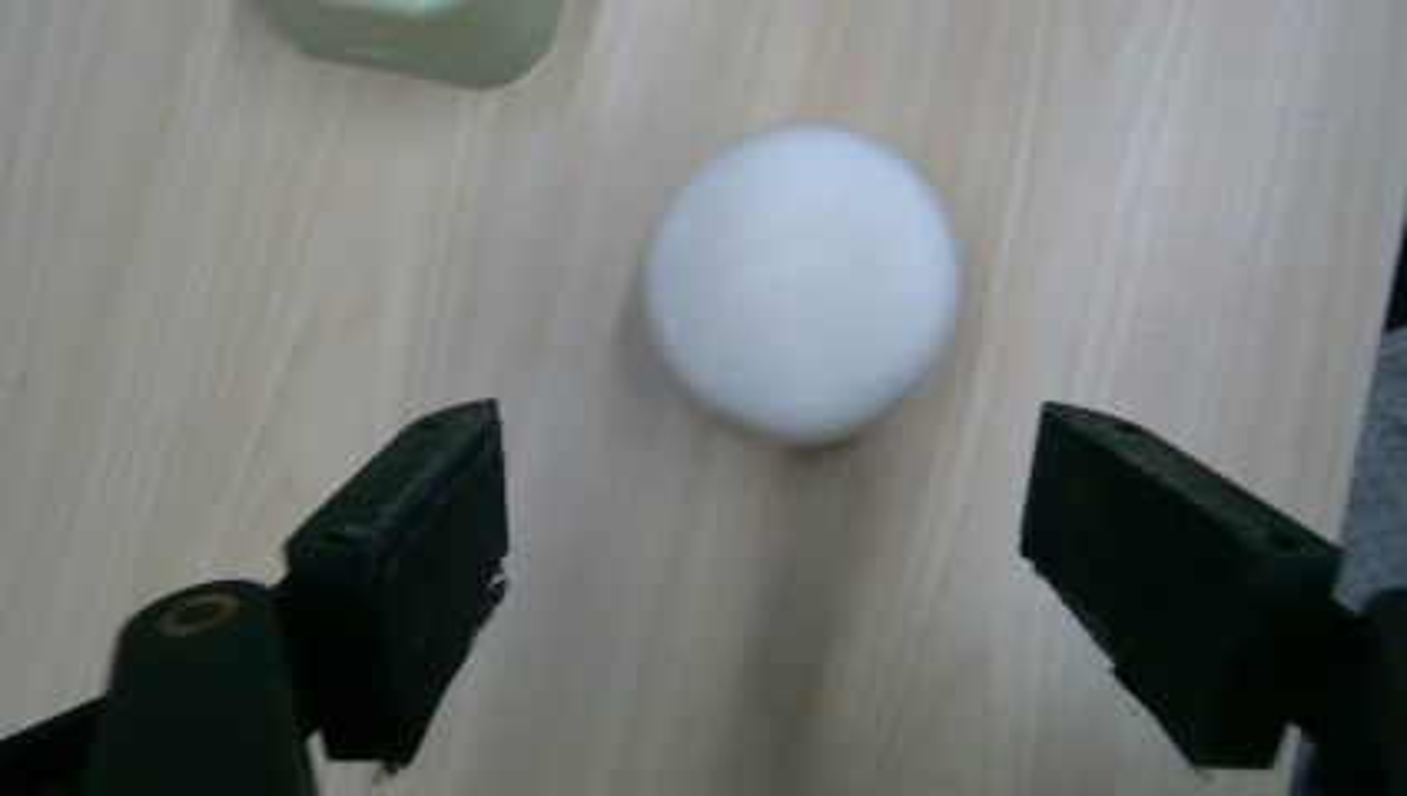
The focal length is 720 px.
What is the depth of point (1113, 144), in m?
0.169
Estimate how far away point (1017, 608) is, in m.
0.167
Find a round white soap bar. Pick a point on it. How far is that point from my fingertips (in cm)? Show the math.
Where the fingertips would meet: pixel (765, 446), depth ≈ 11.4 cm
Round white soap bar: pixel (804, 250), depth ≈ 14.1 cm
Forward = object depth - fingertip depth = 14.1 - 11.4 = 2.7 cm
Right of the fingertips ≈ 1.0 cm
Down from the fingertips ≈ -3.6 cm
Straight-line distance = sqrt(forward^2 + right^2 + down^2) = sqrt(2.7^2 + 1.0^2 + (-3.6)^2) = 4.6 cm
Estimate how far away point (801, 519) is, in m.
0.175
